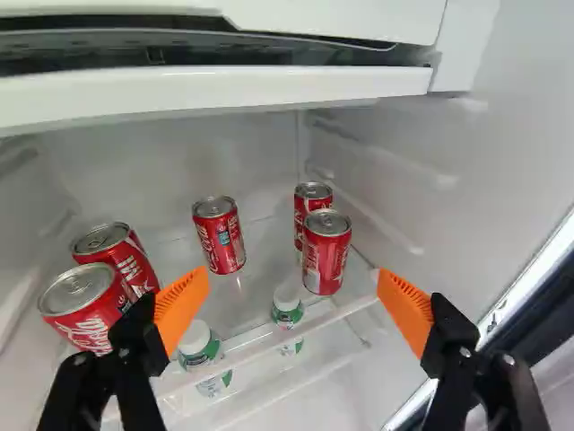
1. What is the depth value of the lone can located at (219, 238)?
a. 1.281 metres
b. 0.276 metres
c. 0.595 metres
b
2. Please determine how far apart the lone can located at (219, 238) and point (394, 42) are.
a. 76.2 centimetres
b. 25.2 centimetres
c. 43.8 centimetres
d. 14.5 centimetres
b
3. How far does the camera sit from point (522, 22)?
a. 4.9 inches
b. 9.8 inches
a
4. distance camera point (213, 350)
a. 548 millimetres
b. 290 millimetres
b
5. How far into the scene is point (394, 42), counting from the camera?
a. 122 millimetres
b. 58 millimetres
a
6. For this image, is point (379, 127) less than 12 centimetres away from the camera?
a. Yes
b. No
b
